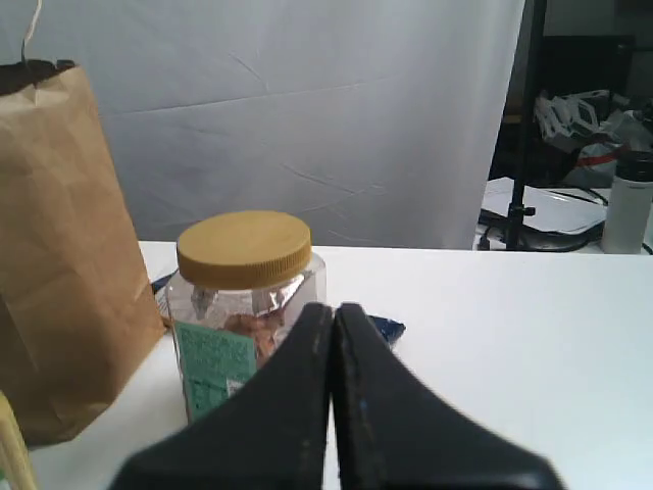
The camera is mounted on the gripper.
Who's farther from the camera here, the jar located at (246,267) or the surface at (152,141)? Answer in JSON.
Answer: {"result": "surface at (152,141)"}
